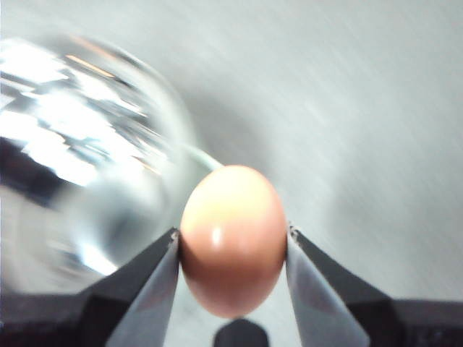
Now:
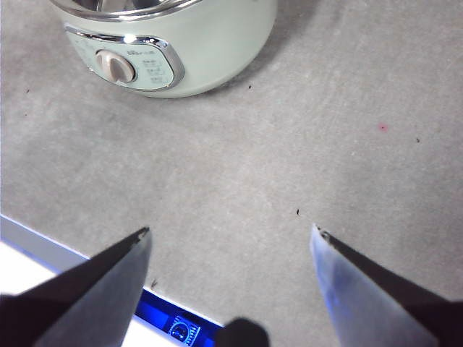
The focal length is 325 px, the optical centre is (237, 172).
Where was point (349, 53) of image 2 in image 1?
hidden
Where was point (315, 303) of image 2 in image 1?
out of view
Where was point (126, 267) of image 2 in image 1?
on the gripper
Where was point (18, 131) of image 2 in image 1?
out of view
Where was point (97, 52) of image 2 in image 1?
out of view
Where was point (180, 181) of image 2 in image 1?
out of view
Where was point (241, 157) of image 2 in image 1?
out of view
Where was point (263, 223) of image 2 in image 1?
out of view
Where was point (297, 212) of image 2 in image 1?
out of view
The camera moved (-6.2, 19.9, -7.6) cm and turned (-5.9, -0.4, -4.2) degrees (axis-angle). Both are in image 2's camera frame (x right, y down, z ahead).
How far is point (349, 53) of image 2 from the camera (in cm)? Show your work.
Match in image 1: hidden, so can't triangulate
Depth ~ 39.2 cm
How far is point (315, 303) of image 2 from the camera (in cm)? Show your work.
Match in image 1: out of view, so can't triangulate
Depth ~ 30.1 cm
